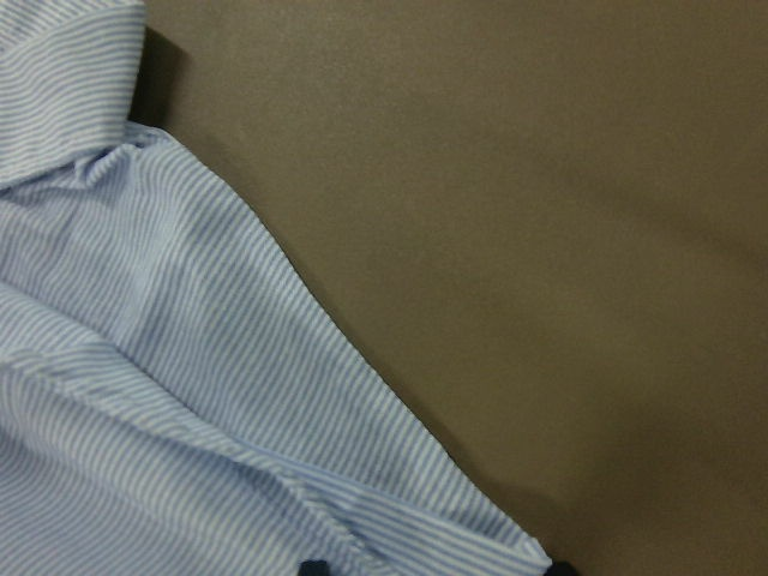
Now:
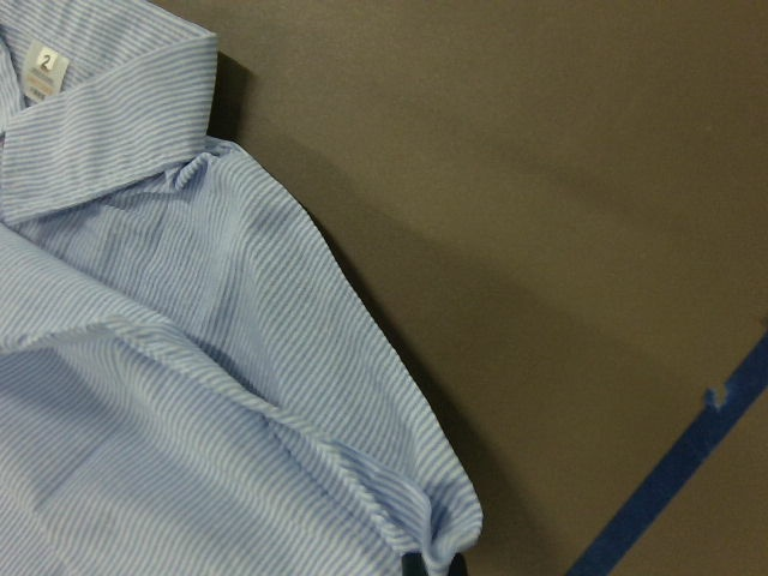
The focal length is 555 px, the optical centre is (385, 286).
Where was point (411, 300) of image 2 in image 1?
[447, 370]
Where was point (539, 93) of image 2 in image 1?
[627, 119]
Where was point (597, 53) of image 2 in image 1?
[702, 75]
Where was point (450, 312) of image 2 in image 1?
[499, 390]
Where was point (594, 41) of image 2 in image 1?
[699, 60]
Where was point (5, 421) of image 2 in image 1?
out of view
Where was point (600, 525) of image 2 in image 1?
out of view
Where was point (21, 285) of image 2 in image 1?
out of view
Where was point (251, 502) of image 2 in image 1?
out of view
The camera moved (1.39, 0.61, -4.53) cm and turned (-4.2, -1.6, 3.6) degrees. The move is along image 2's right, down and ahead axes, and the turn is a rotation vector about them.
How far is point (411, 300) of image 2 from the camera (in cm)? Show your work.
Same point in image 1: (447, 370)
Lens distortion: small
Without the rotation = (447, 370) rotated by (4.2, 1.6, -3.6) degrees = (466, 325)
Shift in x = 466 - 411 = 55 px
Pixels from centre = 466 - 385 = 81 px
Depth = (focal length × move right - pixels from centre × move ahead) / shift = (555 × 1.39 - 81 × (-4.53)) / 55 = (771.45 - (-366.93)) / 55 = 1138.38 / 55 = 20.7 cm
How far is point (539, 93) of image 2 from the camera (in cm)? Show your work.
Same point in image 1: (627, 119)
Lens distortion: small
Without the rotation = (627, 119) rotated by (4.2, 1.6, -3.6) degrees = (640, 55)
Shift in x = 640 - 539 = 101 px
Pixels from centre = 640 - 385 = 255 px
Depth = (focal length × move right - pixels from centre × move ahead) / shift = (555 × 1.39 - 255 × (-4.53)) / 101 = (771.45 - (-1155.15)) / 101 = 1926.6 / 101 = 19.1 cm
